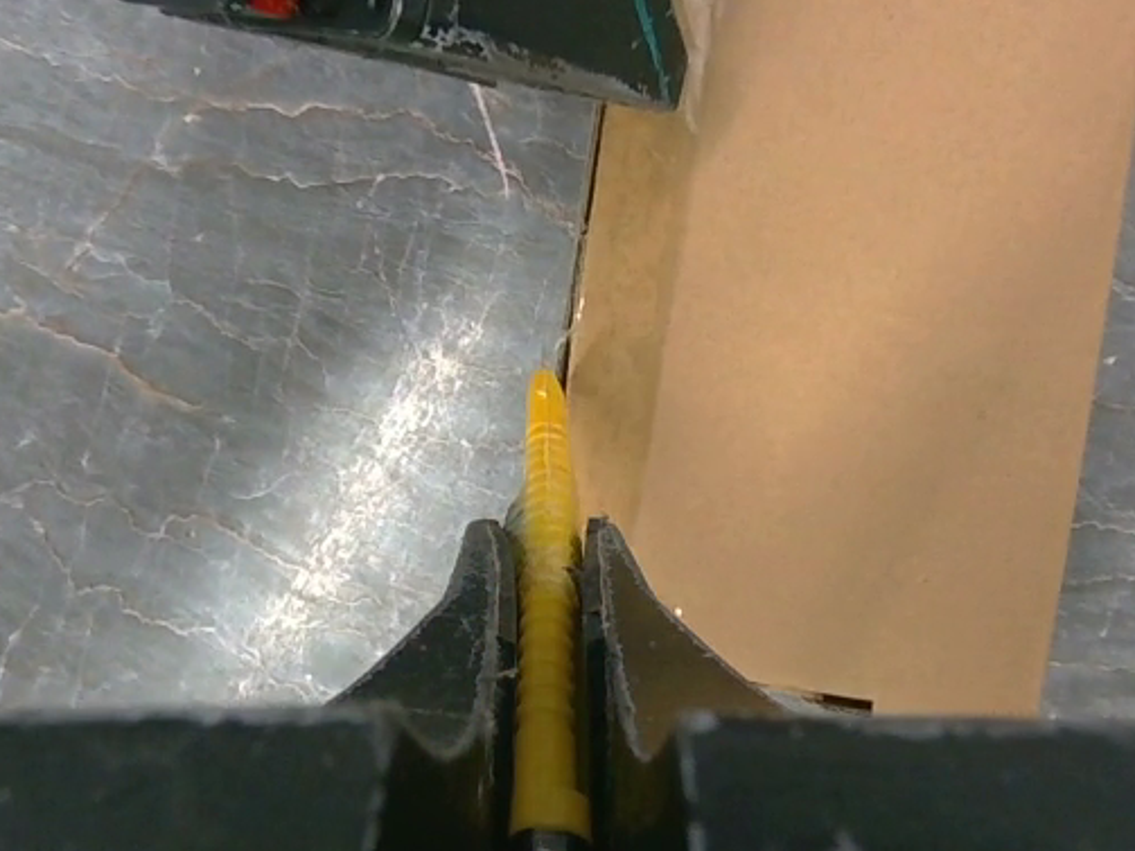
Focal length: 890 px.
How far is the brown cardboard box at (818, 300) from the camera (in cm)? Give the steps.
Physical size ≈ 12.9 cm
Edge pixels: (586, 266), (1097, 341)
Size in pixels = √((1097 − 586)² + (341 − 266)²) = 516 px
Depth = focal length × physical size ÷ size in pixels = 890 × 12.9 ÷ 516 = 22.2 cm
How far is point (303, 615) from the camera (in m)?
0.269
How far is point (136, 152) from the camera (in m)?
0.271
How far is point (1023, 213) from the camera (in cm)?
21.8
